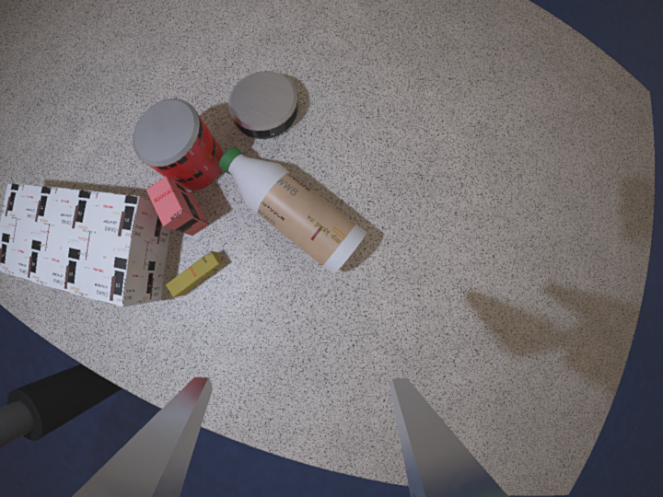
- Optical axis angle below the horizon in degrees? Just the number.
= 85
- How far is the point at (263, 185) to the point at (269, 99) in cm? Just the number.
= 12
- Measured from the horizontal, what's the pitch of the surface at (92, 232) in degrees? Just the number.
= 0
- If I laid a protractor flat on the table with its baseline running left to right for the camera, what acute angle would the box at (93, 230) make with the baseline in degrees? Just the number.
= 8
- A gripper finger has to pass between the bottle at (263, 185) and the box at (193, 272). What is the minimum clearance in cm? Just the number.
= 7
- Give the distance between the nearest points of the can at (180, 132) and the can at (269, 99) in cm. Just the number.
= 3
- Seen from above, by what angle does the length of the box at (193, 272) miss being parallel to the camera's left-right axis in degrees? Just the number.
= 35
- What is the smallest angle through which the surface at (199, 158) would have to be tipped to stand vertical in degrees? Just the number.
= 0
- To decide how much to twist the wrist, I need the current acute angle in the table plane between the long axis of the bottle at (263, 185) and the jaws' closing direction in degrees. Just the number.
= 39
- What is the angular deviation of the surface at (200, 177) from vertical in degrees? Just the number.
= 0
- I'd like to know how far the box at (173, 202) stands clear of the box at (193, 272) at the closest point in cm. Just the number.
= 3
